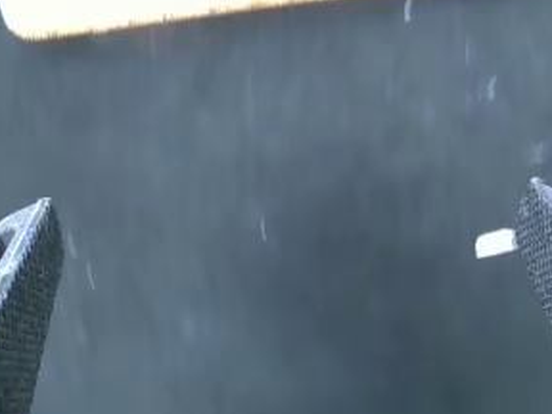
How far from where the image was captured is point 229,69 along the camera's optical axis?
47.3 centimetres

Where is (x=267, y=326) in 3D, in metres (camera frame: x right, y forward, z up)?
(-0.006, 0.387, -0.075)

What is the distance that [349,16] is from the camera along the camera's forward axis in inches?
19.73

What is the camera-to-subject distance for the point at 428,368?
38.1 cm

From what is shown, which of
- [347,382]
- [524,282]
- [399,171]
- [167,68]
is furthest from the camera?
[167,68]

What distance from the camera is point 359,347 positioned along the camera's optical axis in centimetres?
38.4

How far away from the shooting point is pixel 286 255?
1.343 ft

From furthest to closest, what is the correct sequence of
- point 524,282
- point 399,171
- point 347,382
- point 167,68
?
point 167,68 > point 399,171 > point 524,282 > point 347,382

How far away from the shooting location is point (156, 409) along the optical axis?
361 mm

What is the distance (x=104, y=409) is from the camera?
0.359 metres

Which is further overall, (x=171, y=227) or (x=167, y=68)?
(x=167, y=68)

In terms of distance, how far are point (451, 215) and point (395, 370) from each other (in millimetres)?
117

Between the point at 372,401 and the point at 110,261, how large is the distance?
0.616 feet

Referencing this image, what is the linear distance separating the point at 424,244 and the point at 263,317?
0.120 meters

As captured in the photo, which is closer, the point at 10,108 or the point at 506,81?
the point at 10,108

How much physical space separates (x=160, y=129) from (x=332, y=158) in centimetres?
12.6

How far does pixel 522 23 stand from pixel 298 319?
11.99 inches

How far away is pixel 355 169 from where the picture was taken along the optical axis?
17.40 inches

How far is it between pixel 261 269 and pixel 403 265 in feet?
0.306

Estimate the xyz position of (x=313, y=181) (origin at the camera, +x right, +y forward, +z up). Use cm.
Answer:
(2.6, 43.6, 1.8)

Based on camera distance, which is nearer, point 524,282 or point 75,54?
point 524,282

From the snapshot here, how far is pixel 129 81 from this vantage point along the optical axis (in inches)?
18.29

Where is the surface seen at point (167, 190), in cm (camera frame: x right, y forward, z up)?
(-7.5, 42.7, 1.1)
